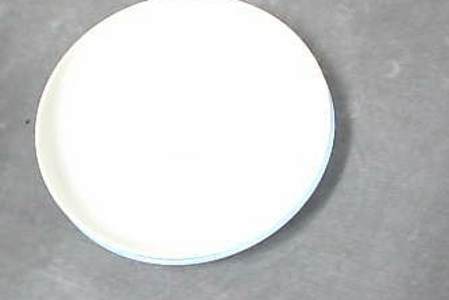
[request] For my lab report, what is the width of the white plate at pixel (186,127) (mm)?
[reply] 204 mm
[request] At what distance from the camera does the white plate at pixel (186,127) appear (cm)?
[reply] 44.4 cm
